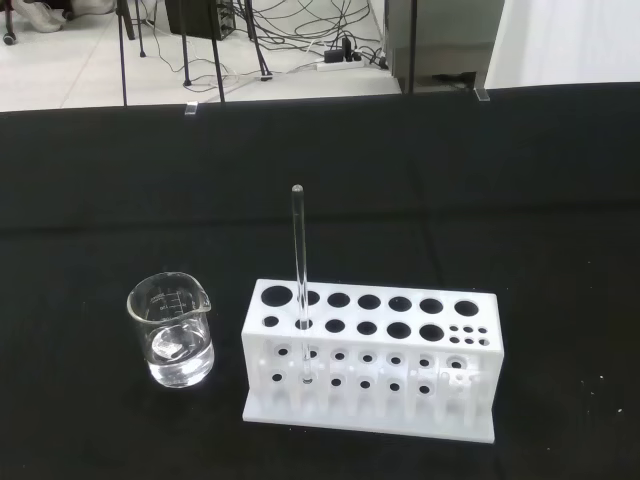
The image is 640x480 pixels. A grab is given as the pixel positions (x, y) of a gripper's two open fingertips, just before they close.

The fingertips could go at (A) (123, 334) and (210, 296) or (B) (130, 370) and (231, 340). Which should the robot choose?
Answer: A

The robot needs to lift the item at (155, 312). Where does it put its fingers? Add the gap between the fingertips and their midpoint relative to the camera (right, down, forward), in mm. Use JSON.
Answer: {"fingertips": [[122, 331], [218, 303]], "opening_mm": 90, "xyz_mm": [-144, 72, 582]}

